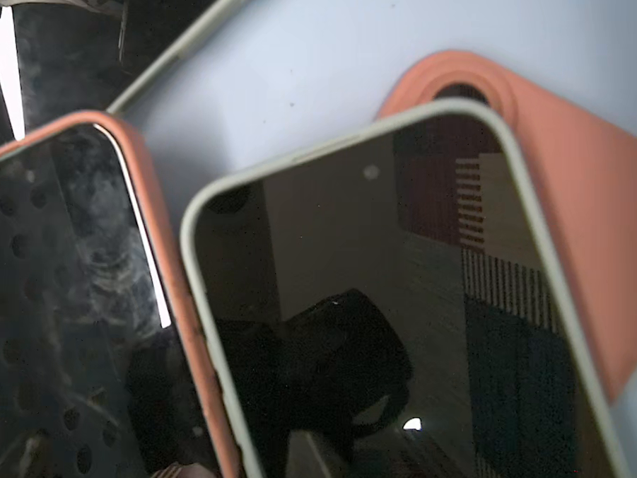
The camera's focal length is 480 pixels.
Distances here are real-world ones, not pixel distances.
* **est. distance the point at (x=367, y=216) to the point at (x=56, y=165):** 7.6cm.
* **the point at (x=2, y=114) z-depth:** 11.7cm.
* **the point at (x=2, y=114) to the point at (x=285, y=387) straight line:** 10.4cm.
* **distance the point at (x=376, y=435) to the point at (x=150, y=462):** 5.3cm.
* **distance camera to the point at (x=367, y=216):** 11.9cm.
